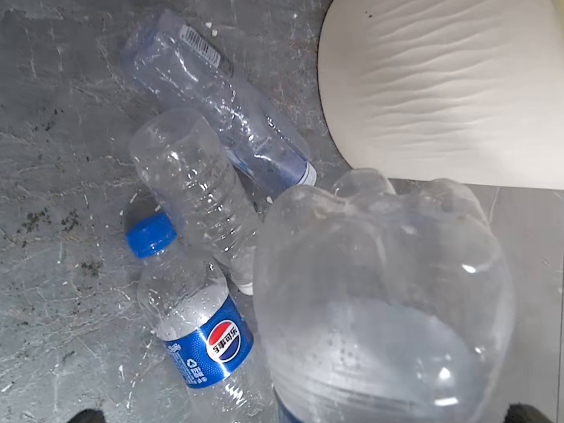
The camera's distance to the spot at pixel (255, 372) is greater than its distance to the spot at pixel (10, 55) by 146 mm.
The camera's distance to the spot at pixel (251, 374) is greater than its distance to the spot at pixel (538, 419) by 302 mm.
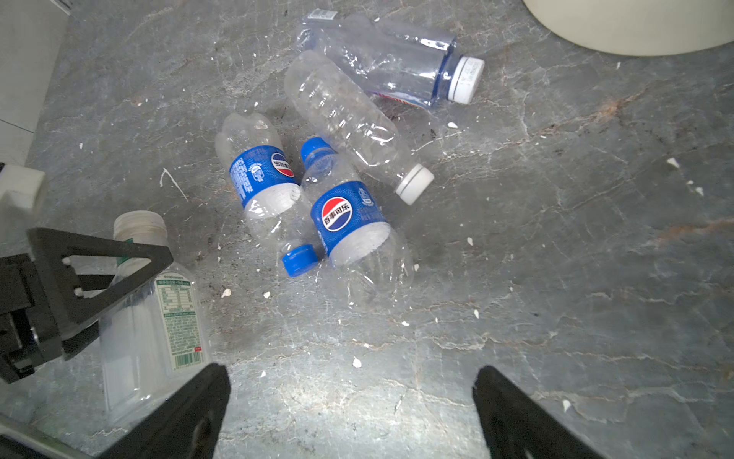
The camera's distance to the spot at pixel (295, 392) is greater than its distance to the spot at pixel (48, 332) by 93 mm.
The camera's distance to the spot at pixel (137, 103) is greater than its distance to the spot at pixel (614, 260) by 199 mm.
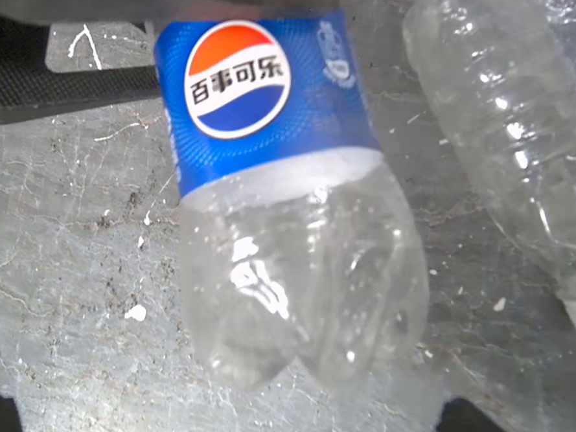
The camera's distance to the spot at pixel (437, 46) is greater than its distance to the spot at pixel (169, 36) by 94 mm.
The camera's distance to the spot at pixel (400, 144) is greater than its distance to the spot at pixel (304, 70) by 151 mm.
